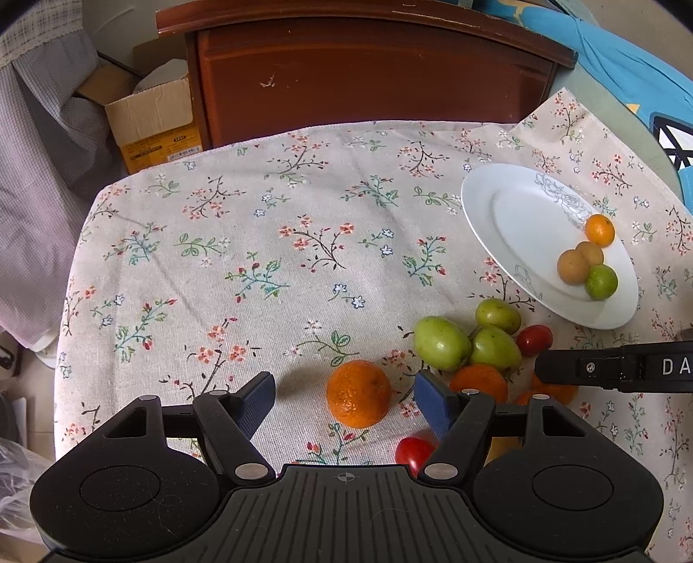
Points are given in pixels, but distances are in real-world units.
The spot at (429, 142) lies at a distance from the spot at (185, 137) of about 33.7 centimetres.
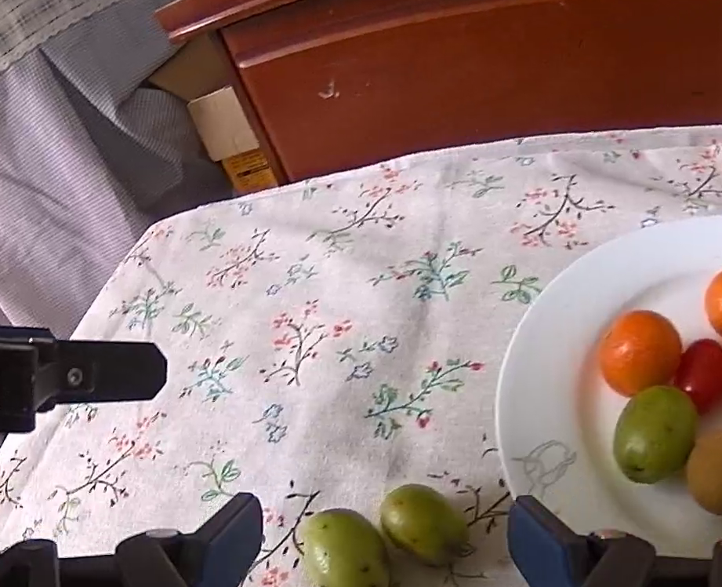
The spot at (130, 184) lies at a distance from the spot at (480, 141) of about 38.2 centimetres.
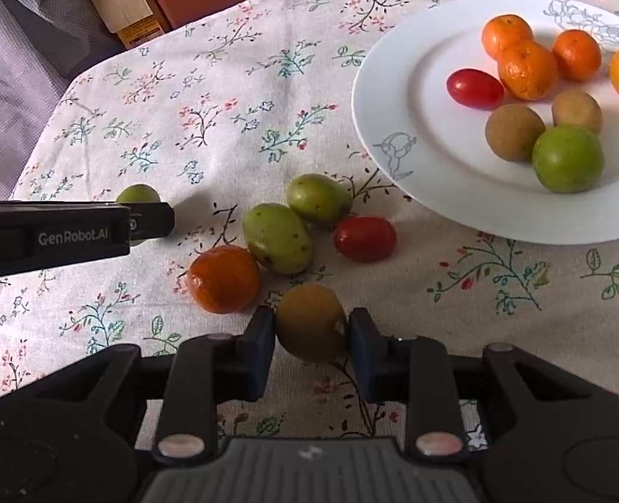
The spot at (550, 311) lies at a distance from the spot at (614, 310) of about 2.8 centimetres.
